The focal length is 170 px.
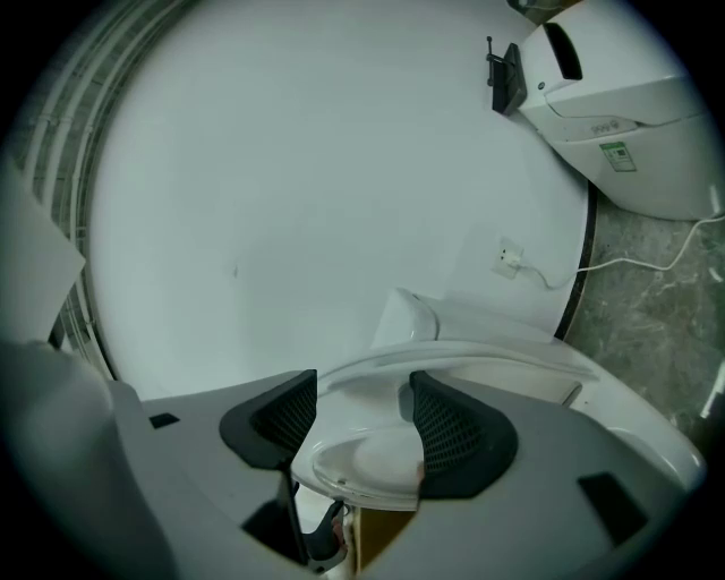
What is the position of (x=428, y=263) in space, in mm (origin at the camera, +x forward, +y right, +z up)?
(332, 132, 54)

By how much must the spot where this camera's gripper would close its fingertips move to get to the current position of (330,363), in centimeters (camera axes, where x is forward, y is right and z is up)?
(27.3, -7.1, -11.9)

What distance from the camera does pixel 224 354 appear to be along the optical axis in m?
0.381

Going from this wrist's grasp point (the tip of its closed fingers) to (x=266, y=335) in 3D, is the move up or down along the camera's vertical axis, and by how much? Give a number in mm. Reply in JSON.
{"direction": "down", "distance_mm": 55}

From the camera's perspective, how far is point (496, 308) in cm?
35.2

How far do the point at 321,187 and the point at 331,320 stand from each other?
10.56 inches

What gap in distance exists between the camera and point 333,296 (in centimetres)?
34.4

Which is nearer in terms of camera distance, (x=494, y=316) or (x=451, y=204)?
(x=451, y=204)

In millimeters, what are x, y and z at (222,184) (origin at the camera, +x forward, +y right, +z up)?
(283, -317, 239)

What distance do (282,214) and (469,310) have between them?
447 mm

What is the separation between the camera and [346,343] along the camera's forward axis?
36.5cm

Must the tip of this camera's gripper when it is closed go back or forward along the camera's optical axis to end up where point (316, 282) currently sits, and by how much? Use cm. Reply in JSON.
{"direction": "forward", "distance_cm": 23.2}

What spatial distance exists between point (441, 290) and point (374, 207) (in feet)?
0.710

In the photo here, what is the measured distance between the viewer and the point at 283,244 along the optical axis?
321 mm

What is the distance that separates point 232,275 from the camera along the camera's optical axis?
1.093 feet

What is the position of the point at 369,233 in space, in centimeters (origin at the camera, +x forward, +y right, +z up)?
(31.9, 1.2, 10.8)

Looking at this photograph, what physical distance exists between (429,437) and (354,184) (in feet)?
1.194

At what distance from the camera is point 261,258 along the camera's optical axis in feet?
1.070

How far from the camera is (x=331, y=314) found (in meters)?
0.352

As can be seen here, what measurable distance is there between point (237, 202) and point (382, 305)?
384mm

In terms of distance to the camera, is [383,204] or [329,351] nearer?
[383,204]

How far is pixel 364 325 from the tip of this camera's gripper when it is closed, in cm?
25.0

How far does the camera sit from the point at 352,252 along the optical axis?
1.069 feet

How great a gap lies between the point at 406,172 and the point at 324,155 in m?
0.163
